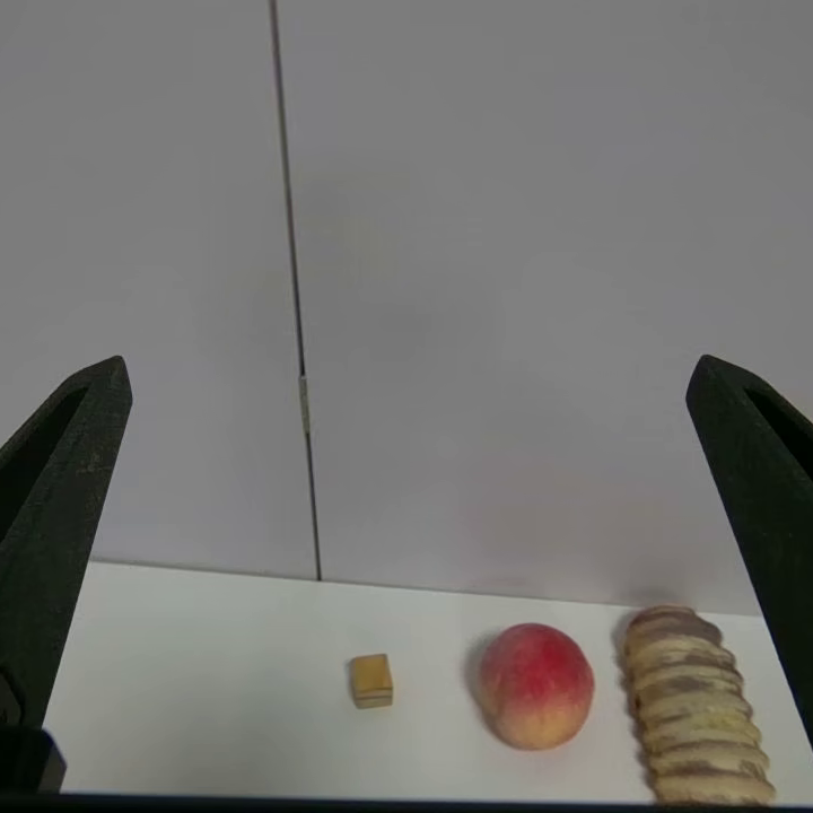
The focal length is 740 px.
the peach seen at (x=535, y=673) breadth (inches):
2.9
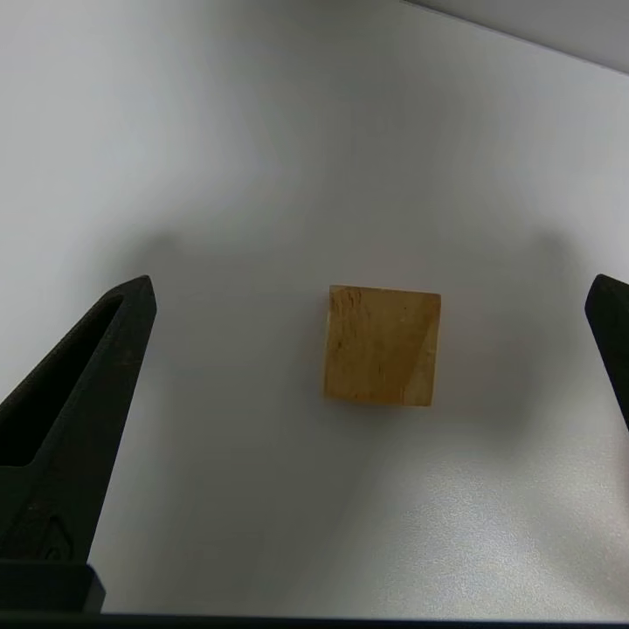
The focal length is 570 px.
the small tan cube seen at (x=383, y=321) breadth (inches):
1.0
